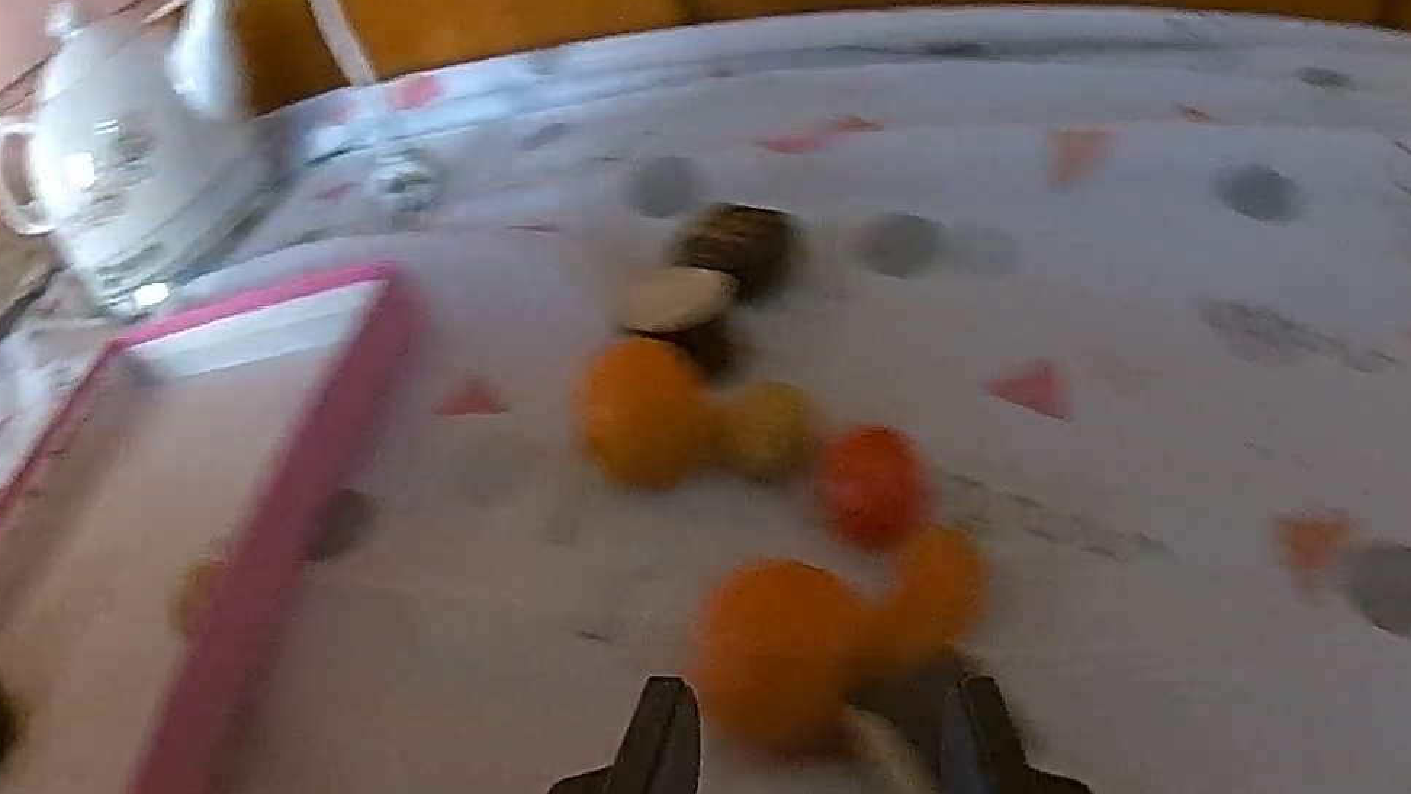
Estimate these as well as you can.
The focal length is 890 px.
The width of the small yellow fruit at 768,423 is 2.6 cm.
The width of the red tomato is 2.6 cm.
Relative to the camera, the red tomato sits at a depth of 21.3 cm.
